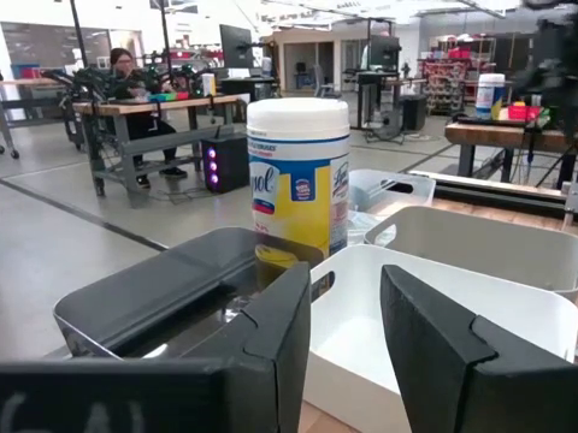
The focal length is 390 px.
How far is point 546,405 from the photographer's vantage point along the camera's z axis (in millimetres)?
42

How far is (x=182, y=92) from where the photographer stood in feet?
11.58

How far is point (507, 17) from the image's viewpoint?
4324 mm

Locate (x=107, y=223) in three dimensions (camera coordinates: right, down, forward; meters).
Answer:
(-1.320, 0.049, 2.946)

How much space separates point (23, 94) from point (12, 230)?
10.803 ft

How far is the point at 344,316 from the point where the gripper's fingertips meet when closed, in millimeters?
292

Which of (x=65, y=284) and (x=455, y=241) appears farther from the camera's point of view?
(x=65, y=284)

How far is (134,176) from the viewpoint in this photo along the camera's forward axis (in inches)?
128.86

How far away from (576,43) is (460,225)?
243 millimetres

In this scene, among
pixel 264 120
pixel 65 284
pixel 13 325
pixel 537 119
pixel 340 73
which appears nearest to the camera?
pixel 264 120

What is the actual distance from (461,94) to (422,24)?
1.06 meters

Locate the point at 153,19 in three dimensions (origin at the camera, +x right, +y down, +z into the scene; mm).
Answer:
(-1707, -2497, 5071)

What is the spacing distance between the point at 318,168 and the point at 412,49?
18.231 ft

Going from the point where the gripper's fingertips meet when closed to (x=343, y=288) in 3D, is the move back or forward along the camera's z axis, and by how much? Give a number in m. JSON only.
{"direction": "forward", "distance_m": 0.269}

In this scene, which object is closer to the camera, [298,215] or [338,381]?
[338,381]

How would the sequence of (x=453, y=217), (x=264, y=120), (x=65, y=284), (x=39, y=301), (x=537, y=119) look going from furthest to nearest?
(x=65, y=284) → (x=39, y=301) → (x=537, y=119) → (x=453, y=217) → (x=264, y=120)

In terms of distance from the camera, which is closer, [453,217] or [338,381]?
[338,381]

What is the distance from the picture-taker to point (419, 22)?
16.516ft

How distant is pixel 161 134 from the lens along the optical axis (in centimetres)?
345.9

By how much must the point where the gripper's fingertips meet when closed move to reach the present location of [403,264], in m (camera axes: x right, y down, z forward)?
(0.089, 0.024, 0.247)

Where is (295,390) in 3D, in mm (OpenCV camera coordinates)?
(1, 35, 78)

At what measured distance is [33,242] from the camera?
8.711ft

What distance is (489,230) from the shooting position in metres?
0.44

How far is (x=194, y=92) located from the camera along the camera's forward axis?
3.56 meters

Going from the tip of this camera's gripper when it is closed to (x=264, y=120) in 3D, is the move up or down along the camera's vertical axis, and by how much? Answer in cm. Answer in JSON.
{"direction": "up", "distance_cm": 11.0}

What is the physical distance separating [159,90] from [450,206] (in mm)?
3276

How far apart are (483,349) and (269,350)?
0.03 metres
